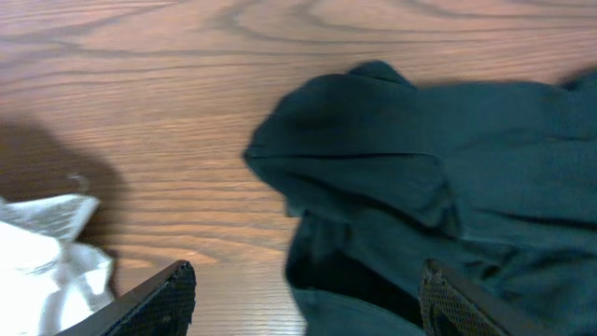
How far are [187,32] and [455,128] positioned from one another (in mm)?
292

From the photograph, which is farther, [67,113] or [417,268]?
[67,113]

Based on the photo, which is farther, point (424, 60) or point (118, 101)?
point (118, 101)

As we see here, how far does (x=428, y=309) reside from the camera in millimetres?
92

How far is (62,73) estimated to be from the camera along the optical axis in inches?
13.08

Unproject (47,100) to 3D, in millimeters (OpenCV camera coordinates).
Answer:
(-276, -74, 326)

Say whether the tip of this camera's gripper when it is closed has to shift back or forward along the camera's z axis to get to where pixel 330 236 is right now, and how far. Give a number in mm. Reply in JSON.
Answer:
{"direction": "forward", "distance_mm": 167}

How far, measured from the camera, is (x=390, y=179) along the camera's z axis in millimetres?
269

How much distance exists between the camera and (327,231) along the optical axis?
263 mm

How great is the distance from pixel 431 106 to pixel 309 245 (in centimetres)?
16.9

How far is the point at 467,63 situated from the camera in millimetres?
289

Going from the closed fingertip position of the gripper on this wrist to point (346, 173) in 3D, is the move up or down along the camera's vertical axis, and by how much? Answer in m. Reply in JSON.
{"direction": "up", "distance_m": 0.030}

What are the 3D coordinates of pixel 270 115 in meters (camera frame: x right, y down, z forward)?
(-0.030, -0.052, 0.296)

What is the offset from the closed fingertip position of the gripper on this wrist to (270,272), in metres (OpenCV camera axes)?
(-0.026, 0.055, 0.165)

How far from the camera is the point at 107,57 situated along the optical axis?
331mm

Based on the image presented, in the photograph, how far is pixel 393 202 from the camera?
0.866 feet

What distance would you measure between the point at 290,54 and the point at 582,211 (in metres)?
0.293

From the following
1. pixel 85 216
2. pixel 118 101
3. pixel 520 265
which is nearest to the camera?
pixel 520 265

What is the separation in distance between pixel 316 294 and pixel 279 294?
3.2 cm

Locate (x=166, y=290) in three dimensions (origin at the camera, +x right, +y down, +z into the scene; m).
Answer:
(-0.035, 0.032, 0.078)

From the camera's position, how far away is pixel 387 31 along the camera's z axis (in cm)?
30.5

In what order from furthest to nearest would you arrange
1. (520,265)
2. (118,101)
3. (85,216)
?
(118,101) > (85,216) > (520,265)

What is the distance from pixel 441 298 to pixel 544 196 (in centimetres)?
23.9

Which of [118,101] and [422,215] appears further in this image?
[118,101]

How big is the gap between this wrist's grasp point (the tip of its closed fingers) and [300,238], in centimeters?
17.1

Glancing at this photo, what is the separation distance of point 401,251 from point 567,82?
0.720 ft

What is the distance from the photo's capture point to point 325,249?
26.0 cm
